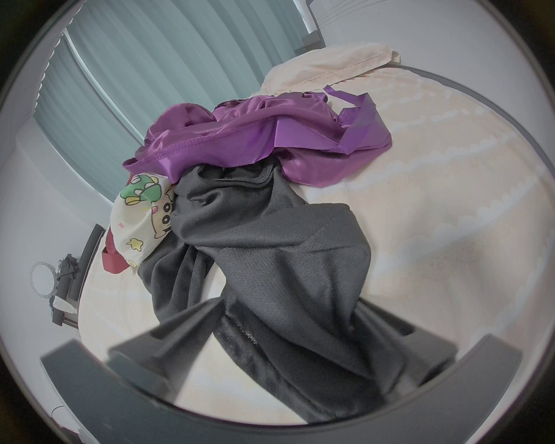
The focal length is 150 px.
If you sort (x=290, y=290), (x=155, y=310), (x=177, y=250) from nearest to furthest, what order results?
1. (x=290, y=290)
2. (x=155, y=310)
3. (x=177, y=250)

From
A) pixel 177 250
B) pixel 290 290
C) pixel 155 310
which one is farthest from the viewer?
pixel 177 250

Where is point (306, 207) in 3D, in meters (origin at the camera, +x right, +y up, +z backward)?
(0.021, 0.010, -0.104)

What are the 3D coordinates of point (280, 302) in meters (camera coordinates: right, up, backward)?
(0.002, -0.043, -0.075)

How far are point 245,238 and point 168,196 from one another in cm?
10.8

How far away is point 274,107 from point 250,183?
0.071 m

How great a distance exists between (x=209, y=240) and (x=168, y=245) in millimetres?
85

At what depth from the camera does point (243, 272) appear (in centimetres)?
9.2

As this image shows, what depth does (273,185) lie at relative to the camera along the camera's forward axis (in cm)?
14.0

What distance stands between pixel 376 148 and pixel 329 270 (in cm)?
12.9

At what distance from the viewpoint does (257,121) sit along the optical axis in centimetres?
11.0

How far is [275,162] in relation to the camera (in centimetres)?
13.9

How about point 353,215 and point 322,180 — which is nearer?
point 353,215

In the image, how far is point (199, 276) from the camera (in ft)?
0.413

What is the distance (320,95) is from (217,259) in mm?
296

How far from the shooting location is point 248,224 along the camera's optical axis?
0.109 m

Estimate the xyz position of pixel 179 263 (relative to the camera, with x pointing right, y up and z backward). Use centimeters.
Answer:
(-10.2, -4.3, -13.6)

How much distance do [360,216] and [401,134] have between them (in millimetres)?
138

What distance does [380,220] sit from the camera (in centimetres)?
9.9

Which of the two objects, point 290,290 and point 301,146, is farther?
point 301,146

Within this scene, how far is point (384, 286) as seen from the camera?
0.076 metres

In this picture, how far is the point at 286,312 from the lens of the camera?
7.1 centimetres

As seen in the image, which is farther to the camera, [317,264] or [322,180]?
[322,180]
